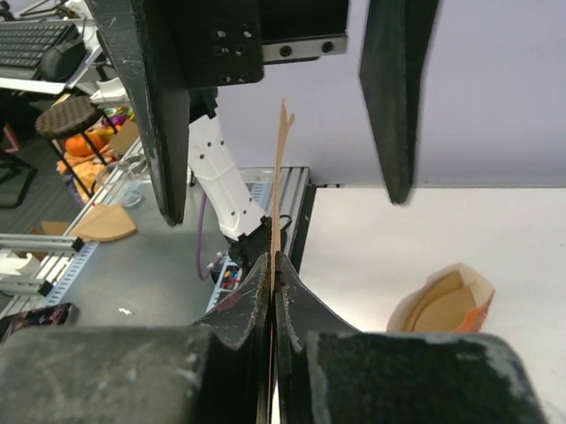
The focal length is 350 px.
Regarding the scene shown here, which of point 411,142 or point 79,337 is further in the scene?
point 411,142

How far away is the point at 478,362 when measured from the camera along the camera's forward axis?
0.105 feet

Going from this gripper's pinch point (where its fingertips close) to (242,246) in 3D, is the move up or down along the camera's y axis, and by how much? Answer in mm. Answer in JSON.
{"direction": "down", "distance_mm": 30}

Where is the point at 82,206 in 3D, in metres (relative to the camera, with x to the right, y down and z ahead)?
(-1.302, -0.057, 2.236)

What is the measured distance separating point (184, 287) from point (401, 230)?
445 millimetres

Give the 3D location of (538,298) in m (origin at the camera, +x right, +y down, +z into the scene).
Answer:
(0.404, 0.132, 0.543)

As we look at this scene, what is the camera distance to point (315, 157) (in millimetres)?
841

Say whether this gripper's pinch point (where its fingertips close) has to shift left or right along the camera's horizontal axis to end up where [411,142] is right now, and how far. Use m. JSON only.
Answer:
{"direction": "right", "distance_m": 0.047}

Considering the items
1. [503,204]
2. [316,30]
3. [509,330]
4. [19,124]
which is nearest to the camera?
[316,30]

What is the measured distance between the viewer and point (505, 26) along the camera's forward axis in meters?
0.56

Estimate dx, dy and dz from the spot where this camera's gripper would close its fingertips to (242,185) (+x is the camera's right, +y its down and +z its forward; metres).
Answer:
(-0.058, -0.065, 0.383)

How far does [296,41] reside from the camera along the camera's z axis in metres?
0.16

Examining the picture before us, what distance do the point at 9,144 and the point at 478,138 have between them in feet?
11.51

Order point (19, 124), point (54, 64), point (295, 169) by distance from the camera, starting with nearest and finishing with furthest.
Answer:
point (54, 64), point (295, 169), point (19, 124)

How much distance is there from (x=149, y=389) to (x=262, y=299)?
6.6 cm

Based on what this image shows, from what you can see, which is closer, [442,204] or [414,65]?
[414,65]

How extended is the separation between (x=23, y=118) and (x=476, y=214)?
140.30 inches

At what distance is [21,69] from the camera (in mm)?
635

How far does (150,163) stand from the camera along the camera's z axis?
0.12m

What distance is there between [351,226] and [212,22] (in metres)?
0.61

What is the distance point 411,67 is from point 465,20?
0.59 m

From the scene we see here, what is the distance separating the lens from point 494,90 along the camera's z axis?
0.63 meters

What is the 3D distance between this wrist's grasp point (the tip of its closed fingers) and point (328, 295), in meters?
0.49

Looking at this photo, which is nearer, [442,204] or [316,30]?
[316,30]

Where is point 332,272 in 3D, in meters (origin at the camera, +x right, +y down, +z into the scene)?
(0.094, 0.108, 0.650)

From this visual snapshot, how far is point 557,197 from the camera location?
66.4 cm

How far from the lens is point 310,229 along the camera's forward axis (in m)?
0.73
